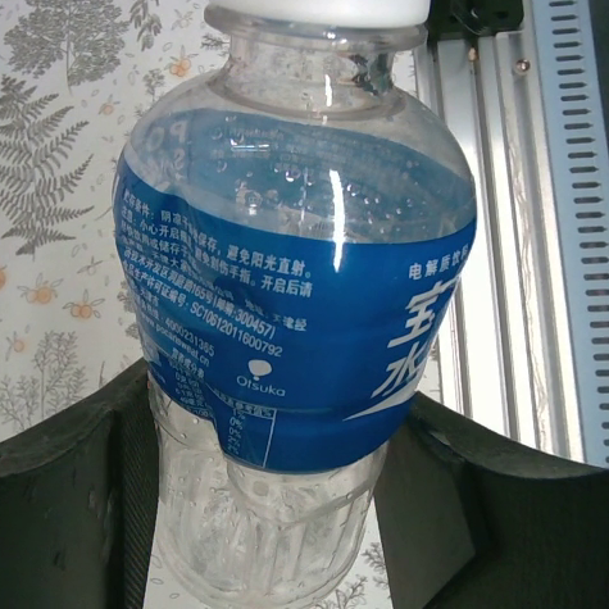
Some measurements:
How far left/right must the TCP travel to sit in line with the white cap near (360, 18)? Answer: Roughly 0.011 m to the right.
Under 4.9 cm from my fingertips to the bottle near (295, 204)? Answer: No.
